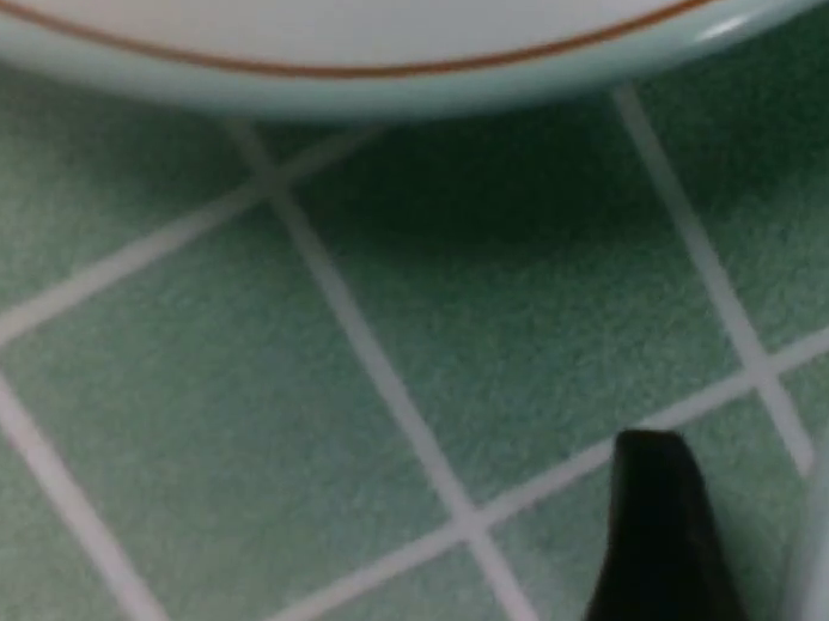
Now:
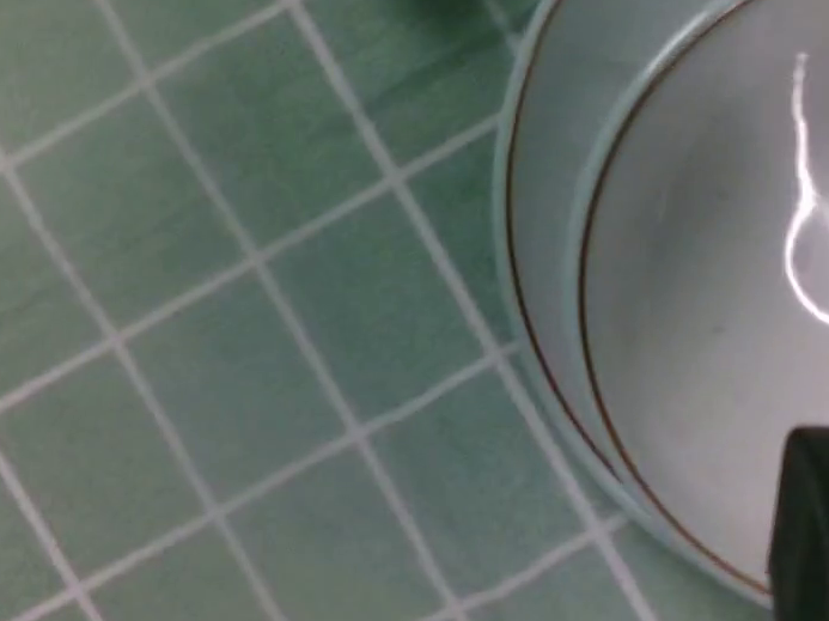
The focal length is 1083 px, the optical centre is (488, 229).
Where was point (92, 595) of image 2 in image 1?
out of view
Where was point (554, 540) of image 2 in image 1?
out of view
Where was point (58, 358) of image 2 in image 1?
out of view
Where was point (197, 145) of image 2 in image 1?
out of view
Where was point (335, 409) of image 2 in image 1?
out of view
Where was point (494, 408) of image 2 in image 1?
out of view
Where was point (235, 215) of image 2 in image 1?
out of view
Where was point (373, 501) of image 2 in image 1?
out of view
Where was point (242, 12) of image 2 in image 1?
out of view
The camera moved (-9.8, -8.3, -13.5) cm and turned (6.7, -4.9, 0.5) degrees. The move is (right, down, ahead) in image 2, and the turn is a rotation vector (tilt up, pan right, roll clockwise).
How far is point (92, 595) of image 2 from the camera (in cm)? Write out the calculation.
Same point in image 1: out of view, so can't triangulate
Depth by eye ≈ 26.2 cm
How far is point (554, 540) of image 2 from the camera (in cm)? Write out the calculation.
Same point in image 1: out of view, so can't triangulate
Depth by eye ≈ 25.7 cm
